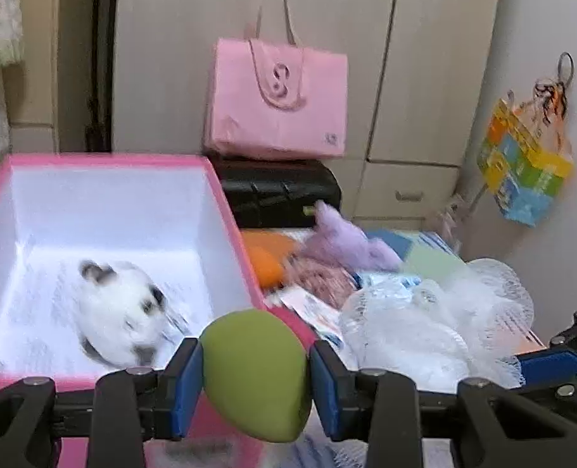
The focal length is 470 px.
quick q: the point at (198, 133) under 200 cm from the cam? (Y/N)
Y
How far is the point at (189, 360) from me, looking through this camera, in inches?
About 5.0 in
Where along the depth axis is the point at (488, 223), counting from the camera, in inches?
About 50.6 in
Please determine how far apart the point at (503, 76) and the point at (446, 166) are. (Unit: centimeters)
About 33.6 cm
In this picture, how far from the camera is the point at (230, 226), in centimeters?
About 35.9 cm
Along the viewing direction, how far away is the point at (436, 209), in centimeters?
About 147.4 cm
